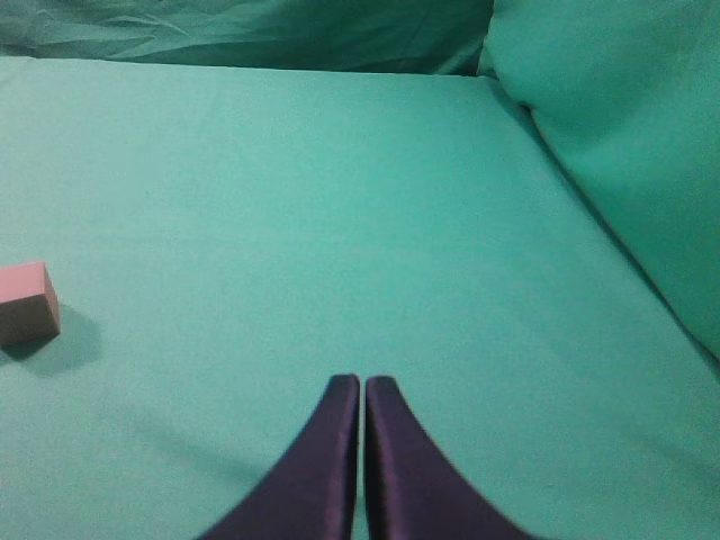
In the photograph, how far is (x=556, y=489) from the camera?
0.250m

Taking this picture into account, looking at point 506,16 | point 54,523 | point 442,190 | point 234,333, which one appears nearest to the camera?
point 54,523

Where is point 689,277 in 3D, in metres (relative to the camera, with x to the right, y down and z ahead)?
(0.186, 0.016, 0.318)

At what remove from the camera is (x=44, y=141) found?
18.69 inches

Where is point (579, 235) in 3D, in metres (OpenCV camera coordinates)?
(0.154, -0.010, 0.394)

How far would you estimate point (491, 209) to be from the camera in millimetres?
419

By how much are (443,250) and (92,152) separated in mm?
304

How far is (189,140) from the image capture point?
19.18 inches

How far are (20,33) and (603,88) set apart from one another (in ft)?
2.045

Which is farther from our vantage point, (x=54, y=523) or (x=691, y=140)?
(x=691, y=140)

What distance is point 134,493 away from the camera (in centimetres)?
24.1

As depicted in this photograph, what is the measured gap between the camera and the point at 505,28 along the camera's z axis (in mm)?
562

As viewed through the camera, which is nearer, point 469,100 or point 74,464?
point 74,464

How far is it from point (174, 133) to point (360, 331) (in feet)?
0.937

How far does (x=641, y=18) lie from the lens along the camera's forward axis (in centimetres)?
35.6

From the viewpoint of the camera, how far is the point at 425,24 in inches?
25.16

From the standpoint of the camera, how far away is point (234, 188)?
42.9 centimetres

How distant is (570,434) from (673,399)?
63 mm

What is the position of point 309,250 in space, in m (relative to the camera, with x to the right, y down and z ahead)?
(-0.036, 0.000, 0.374)

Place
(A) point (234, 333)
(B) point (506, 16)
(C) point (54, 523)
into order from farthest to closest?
(B) point (506, 16), (A) point (234, 333), (C) point (54, 523)

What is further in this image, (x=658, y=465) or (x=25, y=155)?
(x=25, y=155)

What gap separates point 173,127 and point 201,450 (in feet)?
1.094

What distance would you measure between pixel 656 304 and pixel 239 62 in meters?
0.525
